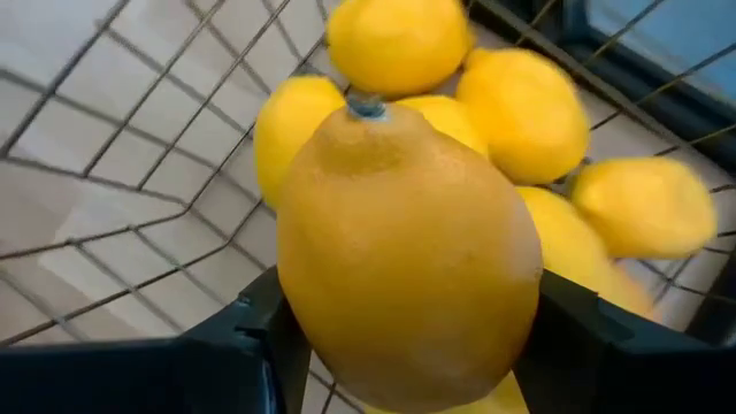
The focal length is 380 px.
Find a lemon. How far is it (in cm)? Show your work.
Pixel: (305, 99)
Opposite edges: (257, 175), (321, 77)
Span in pixels = √((321 − 257)² + (175 − 77)²) = 117 px
Actual span ≈ 5.3 cm
Distance = focal length × actual span ÷ span in pixels = 380 × 5.3 ÷ 117 = 17.2 cm
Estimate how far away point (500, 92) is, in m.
0.16
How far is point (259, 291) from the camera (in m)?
0.08
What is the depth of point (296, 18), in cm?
20.9
